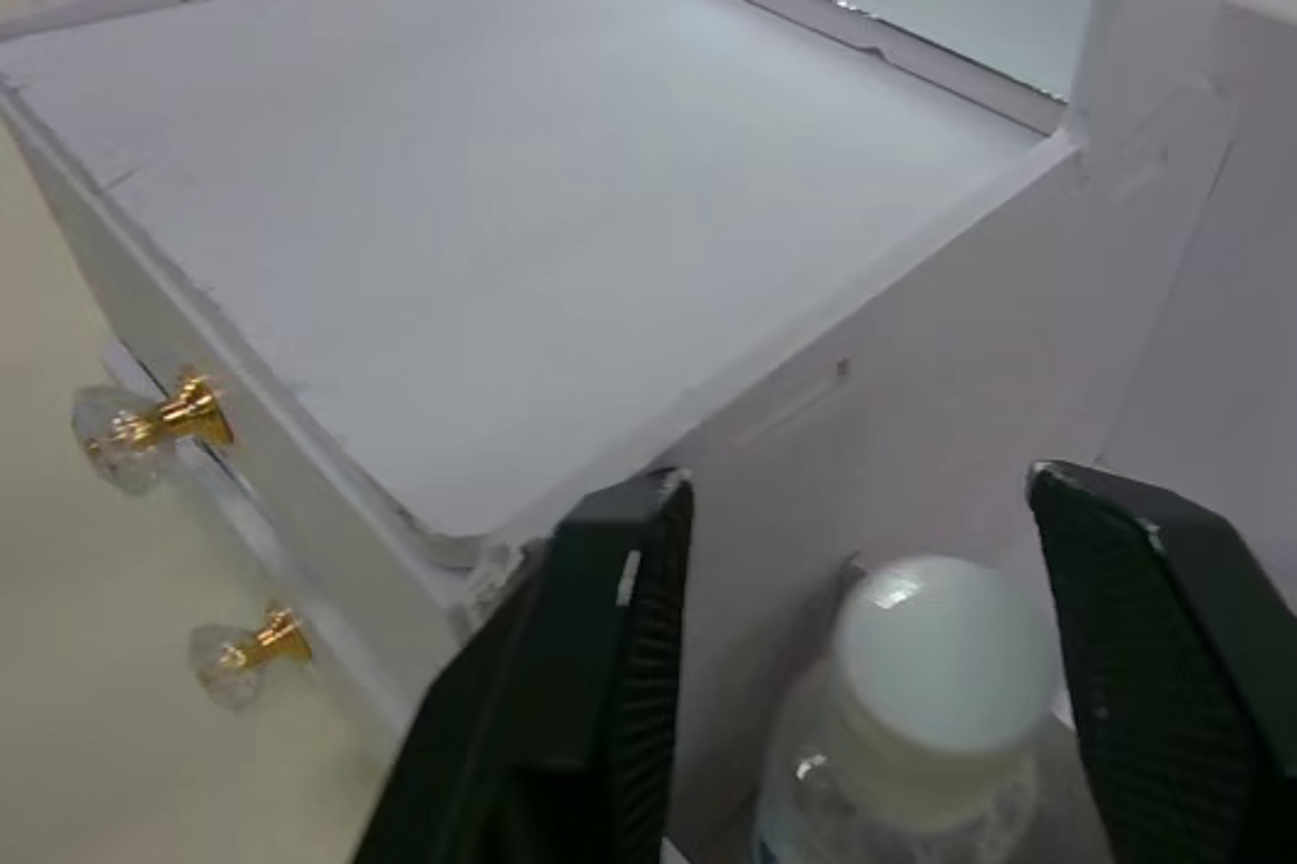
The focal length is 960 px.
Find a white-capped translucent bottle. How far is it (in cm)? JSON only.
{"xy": [889, 767], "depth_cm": 10.8}
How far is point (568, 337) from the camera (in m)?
0.123
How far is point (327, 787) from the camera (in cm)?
19.4
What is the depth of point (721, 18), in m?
0.195
